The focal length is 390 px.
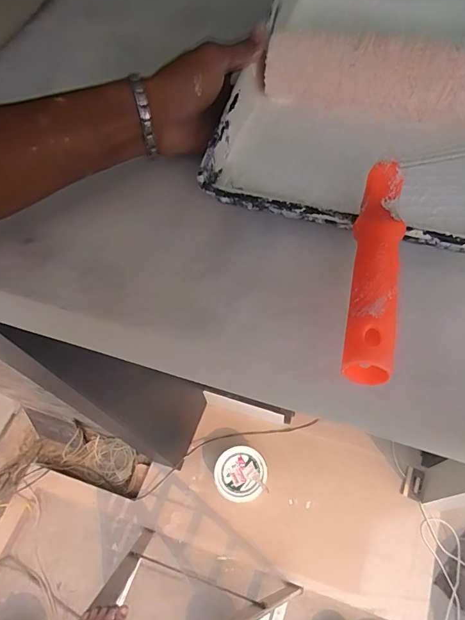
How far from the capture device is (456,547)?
213.7 centimetres

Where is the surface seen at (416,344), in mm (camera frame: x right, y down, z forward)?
(142, 28, 291)

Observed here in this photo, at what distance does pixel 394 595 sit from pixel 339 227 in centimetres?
256.7

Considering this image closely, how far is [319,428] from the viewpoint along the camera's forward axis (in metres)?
2.550

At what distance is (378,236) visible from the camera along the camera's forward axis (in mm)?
264

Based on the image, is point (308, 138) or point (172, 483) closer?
point (308, 138)

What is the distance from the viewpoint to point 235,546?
2303 mm

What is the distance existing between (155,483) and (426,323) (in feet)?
7.999

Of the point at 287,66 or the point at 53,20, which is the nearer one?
the point at 287,66

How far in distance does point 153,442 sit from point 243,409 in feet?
2.115

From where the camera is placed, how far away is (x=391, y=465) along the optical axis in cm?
240.5

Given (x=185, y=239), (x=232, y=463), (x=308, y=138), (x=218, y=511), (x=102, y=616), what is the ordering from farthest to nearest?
1. (x=218, y=511)
2. (x=232, y=463)
3. (x=102, y=616)
4. (x=308, y=138)
5. (x=185, y=239)

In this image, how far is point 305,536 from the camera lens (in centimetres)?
230.6

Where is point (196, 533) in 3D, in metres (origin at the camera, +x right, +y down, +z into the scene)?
(-0.215, 1.377, 2.333)

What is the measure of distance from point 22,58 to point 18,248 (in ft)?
1.107

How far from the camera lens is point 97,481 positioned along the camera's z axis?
253.8 cm

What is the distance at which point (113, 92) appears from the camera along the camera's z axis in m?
0.348

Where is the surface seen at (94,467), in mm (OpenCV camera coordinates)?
(-894, 1039, 2578)

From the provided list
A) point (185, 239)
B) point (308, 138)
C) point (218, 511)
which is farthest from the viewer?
point (218, 511)

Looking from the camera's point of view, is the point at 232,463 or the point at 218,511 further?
the point at 218,511

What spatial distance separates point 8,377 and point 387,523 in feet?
7.599

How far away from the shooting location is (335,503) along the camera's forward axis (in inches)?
93.66

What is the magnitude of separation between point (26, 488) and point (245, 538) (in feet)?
4.363
